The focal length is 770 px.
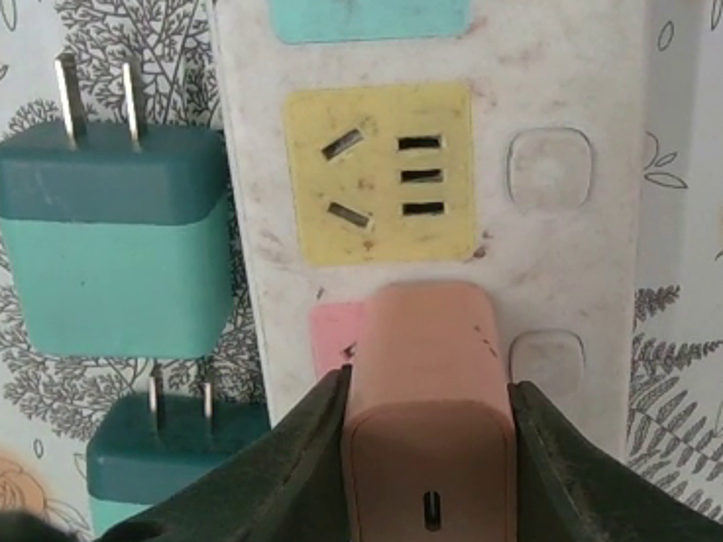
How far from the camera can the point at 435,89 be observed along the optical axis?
0.14m

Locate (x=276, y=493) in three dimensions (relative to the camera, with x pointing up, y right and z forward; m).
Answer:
(-0.025, -0.009, 0.088)

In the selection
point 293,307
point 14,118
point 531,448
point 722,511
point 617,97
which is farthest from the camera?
point 722,511

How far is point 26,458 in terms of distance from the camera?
0.21m

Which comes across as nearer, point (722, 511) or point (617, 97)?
point (617, 97)

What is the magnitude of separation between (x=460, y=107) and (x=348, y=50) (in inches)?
0.86

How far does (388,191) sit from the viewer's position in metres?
0.14

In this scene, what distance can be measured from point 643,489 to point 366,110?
8.3 centimetres

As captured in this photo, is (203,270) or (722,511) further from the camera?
(722,511)

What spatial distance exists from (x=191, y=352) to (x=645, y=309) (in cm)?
10.7

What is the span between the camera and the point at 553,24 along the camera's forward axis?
131 millimetres

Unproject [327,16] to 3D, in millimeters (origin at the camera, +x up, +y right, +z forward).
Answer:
(43, -6, 134)

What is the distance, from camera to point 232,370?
0.20 meters

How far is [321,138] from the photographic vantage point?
0.14 meters

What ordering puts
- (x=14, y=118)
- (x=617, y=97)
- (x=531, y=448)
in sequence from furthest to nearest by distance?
(x=14, y=118)
(x=617, y=97)
(x=531, y=448)

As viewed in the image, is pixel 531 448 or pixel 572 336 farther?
pixel 572 336

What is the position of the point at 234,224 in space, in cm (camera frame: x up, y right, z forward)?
(1.0, -2.8, 18.0)

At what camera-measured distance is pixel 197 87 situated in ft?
0.56

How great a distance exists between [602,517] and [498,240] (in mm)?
76

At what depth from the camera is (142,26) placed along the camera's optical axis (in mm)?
168

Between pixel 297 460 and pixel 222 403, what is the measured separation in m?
0.10

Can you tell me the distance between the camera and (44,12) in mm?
168

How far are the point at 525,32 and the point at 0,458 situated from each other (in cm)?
17.5
